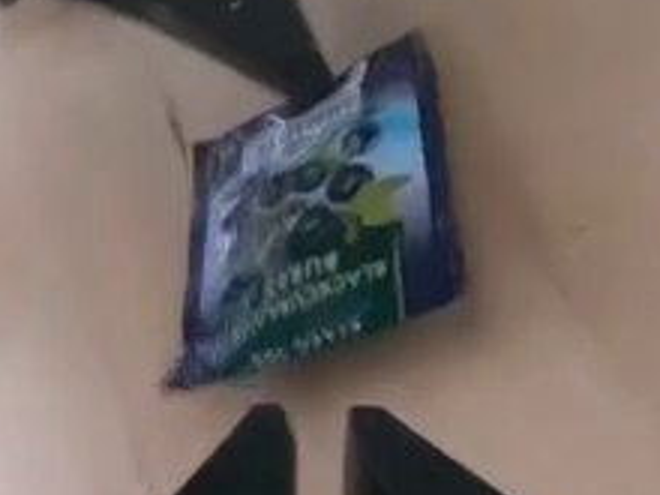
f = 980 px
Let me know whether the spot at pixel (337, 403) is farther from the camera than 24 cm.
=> no
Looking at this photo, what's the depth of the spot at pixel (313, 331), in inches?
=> about 7.2 in
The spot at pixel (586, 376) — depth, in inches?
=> about 6.3 in
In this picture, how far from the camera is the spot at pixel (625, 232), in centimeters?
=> about 16.8 cm
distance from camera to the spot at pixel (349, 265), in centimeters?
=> about 18.6 cm
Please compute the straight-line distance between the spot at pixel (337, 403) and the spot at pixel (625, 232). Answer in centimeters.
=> about 5.9 cm
